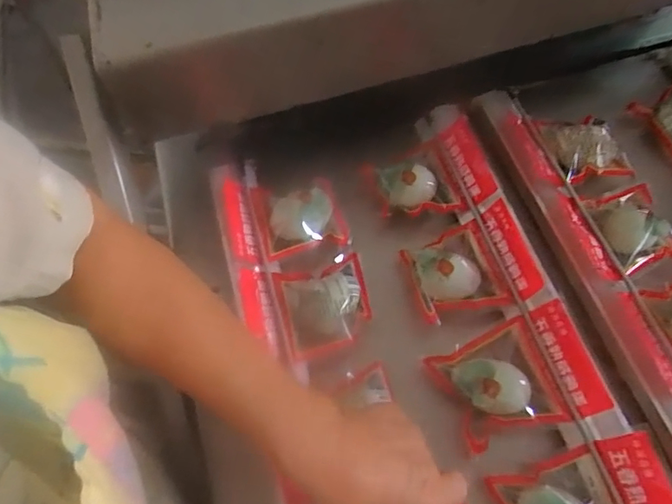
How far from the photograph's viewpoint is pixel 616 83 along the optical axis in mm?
570

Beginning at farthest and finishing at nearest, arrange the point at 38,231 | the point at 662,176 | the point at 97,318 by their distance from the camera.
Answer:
the point at 662,176, the point at 97,318, the point at 38,231

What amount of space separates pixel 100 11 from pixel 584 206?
45.5 cm

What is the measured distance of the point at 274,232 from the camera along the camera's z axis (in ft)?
1.55

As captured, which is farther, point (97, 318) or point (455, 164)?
point (455, 164)

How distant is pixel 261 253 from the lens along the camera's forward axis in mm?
458

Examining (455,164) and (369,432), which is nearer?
(369,432)

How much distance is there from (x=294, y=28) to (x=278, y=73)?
47 millimetres

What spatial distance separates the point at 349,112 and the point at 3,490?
51.6 cm

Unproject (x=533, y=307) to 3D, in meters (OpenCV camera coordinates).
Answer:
(0.166, 0.047, 0.416)

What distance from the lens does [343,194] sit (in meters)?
0.51

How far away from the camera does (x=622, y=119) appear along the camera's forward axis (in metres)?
0.54

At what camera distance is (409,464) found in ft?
1.02

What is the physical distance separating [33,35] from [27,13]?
1.09 inches

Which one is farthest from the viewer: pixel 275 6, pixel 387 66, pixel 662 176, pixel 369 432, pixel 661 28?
pixel 661 28

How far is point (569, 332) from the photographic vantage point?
15.63 inches

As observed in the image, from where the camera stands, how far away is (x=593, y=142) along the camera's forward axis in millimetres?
471

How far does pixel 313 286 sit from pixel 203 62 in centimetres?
21.2

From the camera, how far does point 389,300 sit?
0.48 m

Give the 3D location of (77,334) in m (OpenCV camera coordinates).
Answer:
(-0.139, 0.045, 0.267)

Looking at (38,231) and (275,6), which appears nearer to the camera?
(38,231)

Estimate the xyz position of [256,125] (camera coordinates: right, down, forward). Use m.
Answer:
(-0.094, -0.150, 0.586)

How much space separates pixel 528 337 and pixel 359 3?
1.015 feet
